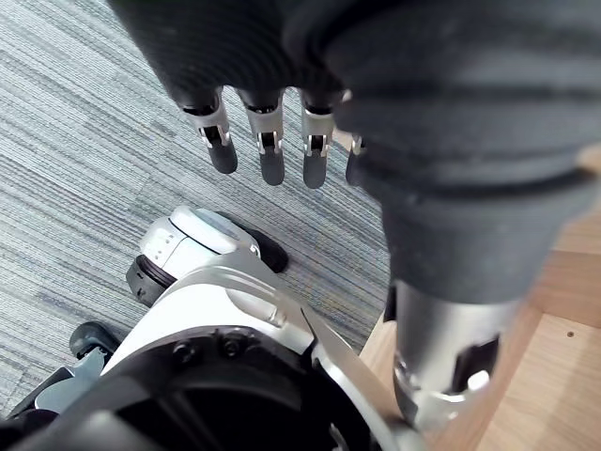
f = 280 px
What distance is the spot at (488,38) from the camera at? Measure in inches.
1.5 inches.
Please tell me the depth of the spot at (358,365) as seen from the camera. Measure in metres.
0.109 metres.
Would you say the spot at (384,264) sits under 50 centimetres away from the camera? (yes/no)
No.
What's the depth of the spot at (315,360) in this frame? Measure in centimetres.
10.3 centimetres.
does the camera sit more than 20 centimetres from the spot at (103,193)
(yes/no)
Yes.
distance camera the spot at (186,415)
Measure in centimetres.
7.7 centimetres.
